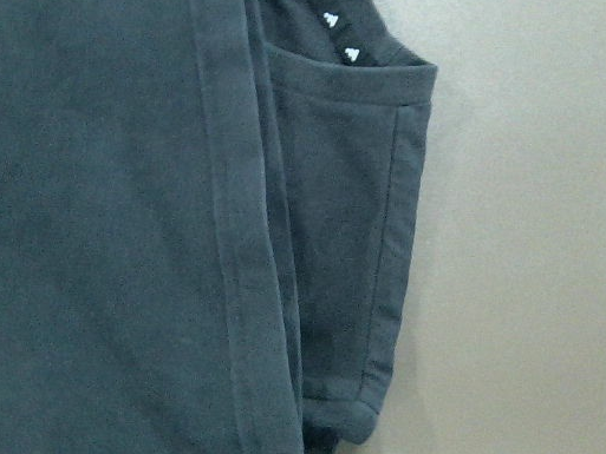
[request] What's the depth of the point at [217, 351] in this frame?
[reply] 200 mm
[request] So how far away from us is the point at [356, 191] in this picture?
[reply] 223 mm
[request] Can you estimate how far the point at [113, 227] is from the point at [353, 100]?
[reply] 108 mm
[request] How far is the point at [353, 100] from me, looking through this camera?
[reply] 224 mm
